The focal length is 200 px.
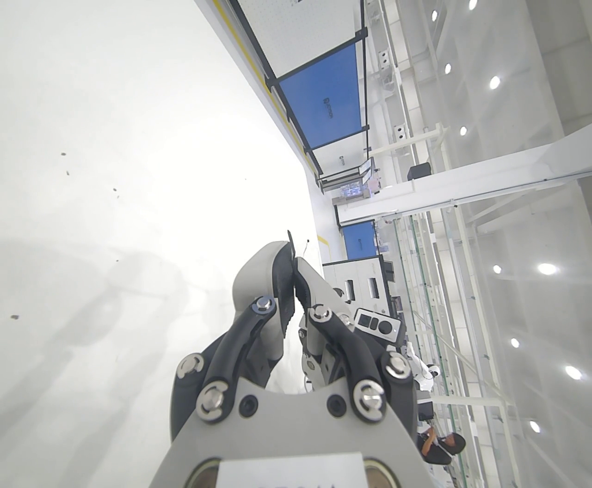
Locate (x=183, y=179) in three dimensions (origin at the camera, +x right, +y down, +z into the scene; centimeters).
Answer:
(-10.5, -7.1, 20.0)

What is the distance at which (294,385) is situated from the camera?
1.119ft

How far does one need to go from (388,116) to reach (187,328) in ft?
16.49

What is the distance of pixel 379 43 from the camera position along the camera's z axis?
3944 millimetres

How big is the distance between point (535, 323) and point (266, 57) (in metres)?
5.04

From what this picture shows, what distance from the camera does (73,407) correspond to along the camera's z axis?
10.8cm

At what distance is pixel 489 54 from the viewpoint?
305.6 centimetres

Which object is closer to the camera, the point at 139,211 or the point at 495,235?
the point at 139,211

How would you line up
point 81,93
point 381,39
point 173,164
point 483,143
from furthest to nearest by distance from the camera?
point 381,39 > point 483,143 > point 173,164 > point 81,93

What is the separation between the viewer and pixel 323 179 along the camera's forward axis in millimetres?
3033

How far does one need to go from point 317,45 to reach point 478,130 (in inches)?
129.80

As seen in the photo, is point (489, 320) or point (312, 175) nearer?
point (312, 175)

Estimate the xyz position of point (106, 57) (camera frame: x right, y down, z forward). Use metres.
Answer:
(-0.134, -0.141, 0.149)

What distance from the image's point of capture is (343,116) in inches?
84.83

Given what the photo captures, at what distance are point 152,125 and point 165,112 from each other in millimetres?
26

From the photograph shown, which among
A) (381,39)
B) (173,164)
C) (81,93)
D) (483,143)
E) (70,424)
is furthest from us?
(381,39)

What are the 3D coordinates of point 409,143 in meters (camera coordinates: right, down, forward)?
(2.073, -1.917, 3.616)

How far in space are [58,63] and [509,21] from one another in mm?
5154

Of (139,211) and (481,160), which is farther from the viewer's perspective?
(481,160)

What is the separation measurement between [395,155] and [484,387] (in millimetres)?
4620

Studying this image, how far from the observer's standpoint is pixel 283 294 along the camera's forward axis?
4.40 inches

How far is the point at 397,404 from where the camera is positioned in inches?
2.50

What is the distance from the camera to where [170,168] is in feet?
0.61
